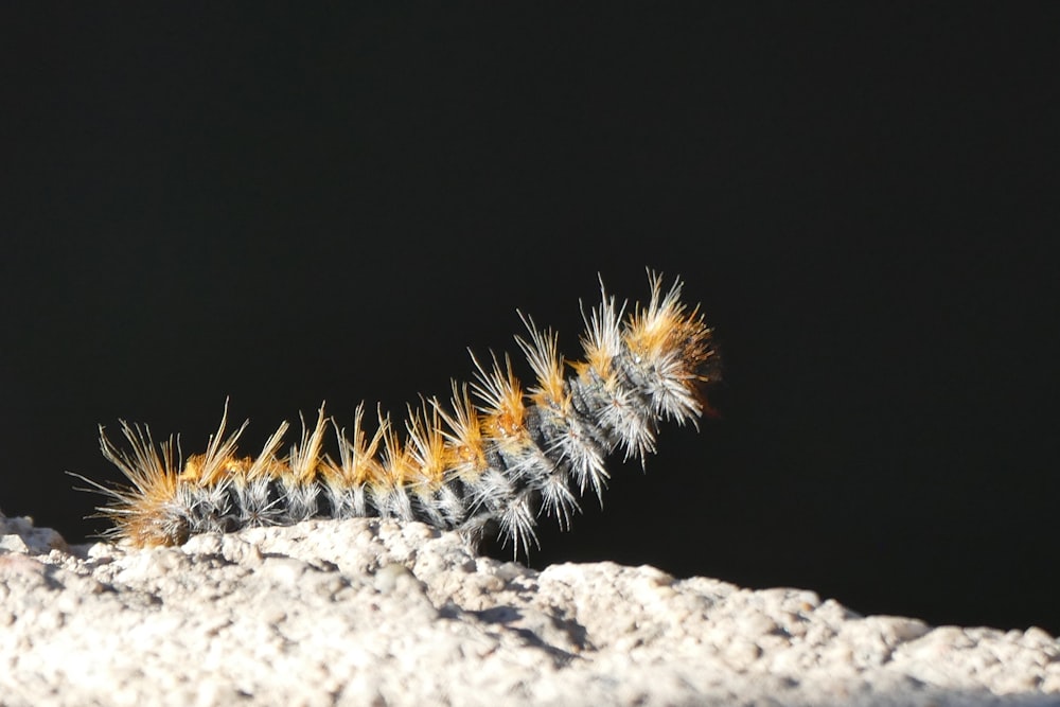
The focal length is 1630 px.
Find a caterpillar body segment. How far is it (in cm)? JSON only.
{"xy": [445, 442], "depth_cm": 9.2}
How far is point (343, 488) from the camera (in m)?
0.085
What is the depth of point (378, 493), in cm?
8.5
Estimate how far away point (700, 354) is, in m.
0.085
